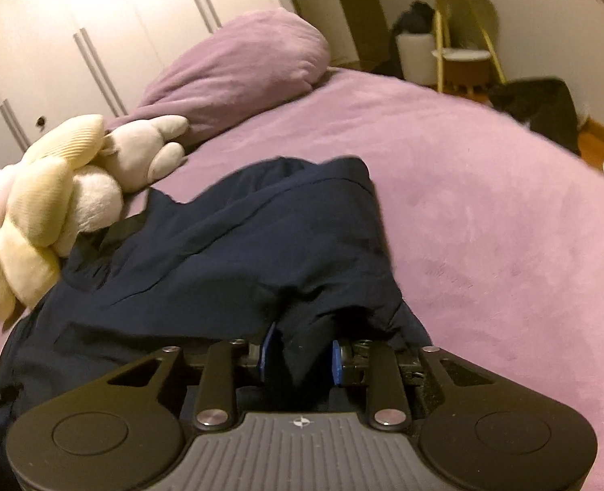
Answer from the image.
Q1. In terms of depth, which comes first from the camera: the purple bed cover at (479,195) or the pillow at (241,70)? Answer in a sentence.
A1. In the comparison between the purple bed cover at (479,195) and the pillow at (241,70), the closer to the camera is the purple bed cover.

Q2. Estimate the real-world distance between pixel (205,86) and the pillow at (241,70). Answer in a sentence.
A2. The distance separating pixel (205,86) and the pillow at (241,70) is roughly 8.4 cm.

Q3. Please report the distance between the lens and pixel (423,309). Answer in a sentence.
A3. The distance between the lens and pixel (423,309) is 16.0 cm.

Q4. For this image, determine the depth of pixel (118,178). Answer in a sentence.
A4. Pixel (118,178) lies at roughly 49.0 cm from the camera.

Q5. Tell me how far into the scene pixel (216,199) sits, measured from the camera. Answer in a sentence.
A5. The distance between the lens and pixel (216,199) is 28.8 cm.

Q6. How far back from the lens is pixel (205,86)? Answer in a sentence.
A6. The estimated depth of pixel (205,86) from the camera is 55.1 cm.

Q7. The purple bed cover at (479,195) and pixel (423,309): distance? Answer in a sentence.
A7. The distance from the purple bed cover at (479,195) to pixel (423,309) is 11.4 cm.

